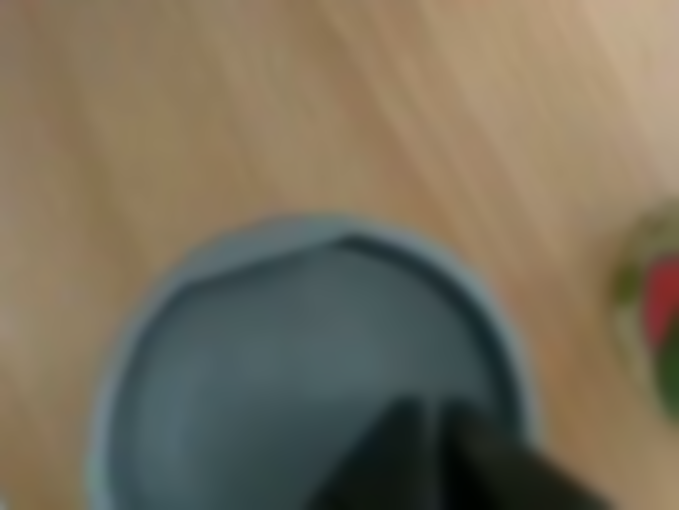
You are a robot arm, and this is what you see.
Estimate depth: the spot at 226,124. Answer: 0.171 m
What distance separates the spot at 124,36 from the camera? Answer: 0.170 m
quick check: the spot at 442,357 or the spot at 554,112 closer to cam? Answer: the spot at 442,357
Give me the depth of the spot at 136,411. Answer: 0.108 m
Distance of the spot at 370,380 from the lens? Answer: 0.112 m
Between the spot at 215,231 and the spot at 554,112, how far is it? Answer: 0.087 m
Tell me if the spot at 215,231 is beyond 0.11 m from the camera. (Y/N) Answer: Y
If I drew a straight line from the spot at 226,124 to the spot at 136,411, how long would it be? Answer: 0.081 m
